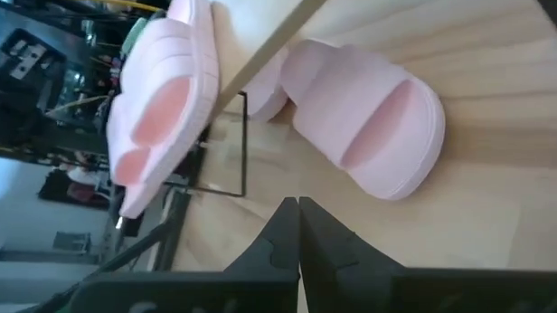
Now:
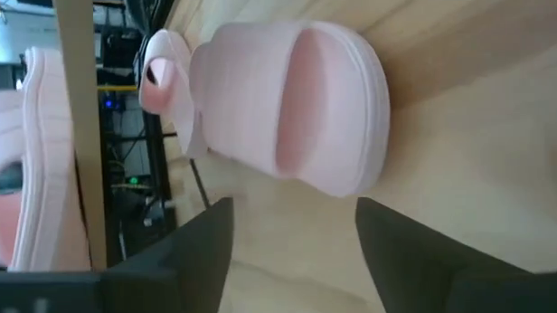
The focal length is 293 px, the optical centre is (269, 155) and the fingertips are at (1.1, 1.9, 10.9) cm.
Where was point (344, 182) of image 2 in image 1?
[385, 188]
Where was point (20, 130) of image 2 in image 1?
[190, 57]
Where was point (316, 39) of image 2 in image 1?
[410, 89]
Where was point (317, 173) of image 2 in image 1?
[365, 175]
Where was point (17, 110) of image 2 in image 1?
[187, 41]
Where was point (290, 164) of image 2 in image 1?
[349, 161]
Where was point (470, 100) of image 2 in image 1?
[491, 175]
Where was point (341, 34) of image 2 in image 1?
[428, 94]
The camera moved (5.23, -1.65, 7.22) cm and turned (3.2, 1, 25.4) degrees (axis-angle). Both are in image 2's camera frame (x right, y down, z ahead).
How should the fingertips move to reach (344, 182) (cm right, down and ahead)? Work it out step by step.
Match in image 1: (385, 188)
Lens distortion: small
Without the rotation = (385, 188) rotated by (-3.2, -1, -25.4) degrees = (386, 152)
Parallax in x = 386 − 344 = 42 px
Pixels from centre = 386 − 269 = 117 px
Depth = (focal length × move right − pixels from centre × move ahead) ÷ parallax = (293 × 5.23 − 117 × 7.22) ÷ 42 = (1532.39 − 844.74) ÷ 42 = 687.65 ÷ 42 = 16.4 cm
Right of the camera = (x − centre x) × depth ÷ focal length = (344 − 269) × 16.4 ÷ 293 = 4.2 cm
Down from the camera = (y − centre y) × depth ÷ focal length = (182 − 155) × 16.4 ÷ 293 = 1.5 cm
From the fingertips = (right, down, depth) − fingertips = (4.2, 1.5, 16.4) − (1.1, 1.9, 10.9) = (3.1, -0.4, 5.5) cm
Between the fingers? no
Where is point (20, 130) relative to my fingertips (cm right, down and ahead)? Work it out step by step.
Match in image 1: (190, 57)
Lens distortion: small
Without the rotation = (190, 57) rotated by (-3.2, -1, -25.4) degrees = (155, 118)
Parallax in x = 155 − 20 = 135 px
Pixels from centre = 155 − 269 = -114 px
Depth = (focal length × move right − pixels from centre × move ahead) ÷ parallax = (293 × 5.23 − (-114) × 7.22) ÷ 135 = (1532.39 − (-823.08)) ÷ 135 = 2355.47 ÷ 135 = 17.4 cm
Right of the camera ≈ -15.0 cm
Down from the camera ≈ -1.5 cm
From the fingertips = (right, down, depth) − fingertips = (-15.0, -1.5, 17.4) − (1.1, 1.9, 10.9) = (-16.1, -3.4, 6.5) cm
Between the fingers? no
